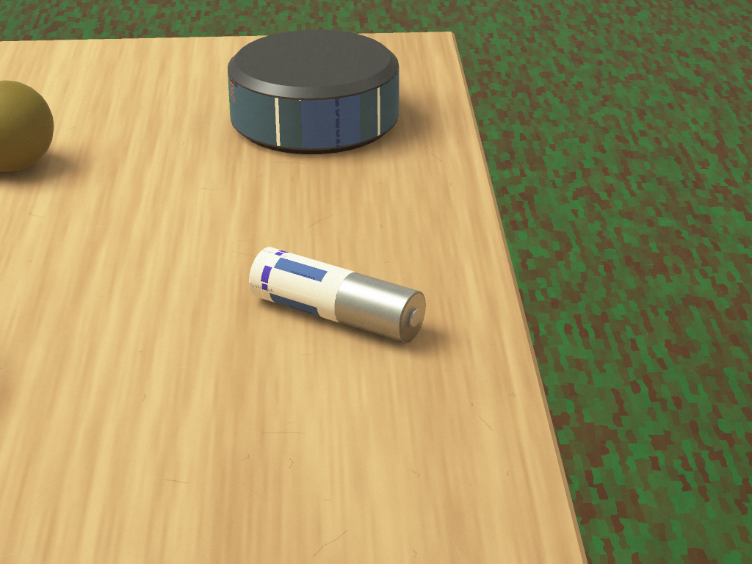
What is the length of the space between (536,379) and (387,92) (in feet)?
0.731

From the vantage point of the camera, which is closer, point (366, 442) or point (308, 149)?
point (366, 442)

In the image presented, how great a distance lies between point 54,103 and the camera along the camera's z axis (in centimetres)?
79.6

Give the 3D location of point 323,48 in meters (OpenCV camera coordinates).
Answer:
(-0.026, -0.117, 0.766)

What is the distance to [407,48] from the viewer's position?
862 millimetres

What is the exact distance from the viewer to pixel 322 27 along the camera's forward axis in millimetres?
3563

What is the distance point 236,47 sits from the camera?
865mm

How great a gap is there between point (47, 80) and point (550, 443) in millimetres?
410

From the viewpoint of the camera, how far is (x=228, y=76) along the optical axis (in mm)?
751

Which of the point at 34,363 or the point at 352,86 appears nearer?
the point at 34,363

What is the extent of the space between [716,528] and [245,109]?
4.550 ft

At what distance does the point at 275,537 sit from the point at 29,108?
0.297 m

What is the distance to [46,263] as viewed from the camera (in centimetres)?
64.8

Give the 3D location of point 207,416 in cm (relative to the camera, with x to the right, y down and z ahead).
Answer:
(-6.1, 4.8, 54.9)

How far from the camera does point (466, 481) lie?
0.515 meters

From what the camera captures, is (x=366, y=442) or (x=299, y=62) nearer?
(x=366, y=442)

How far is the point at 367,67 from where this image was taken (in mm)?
745
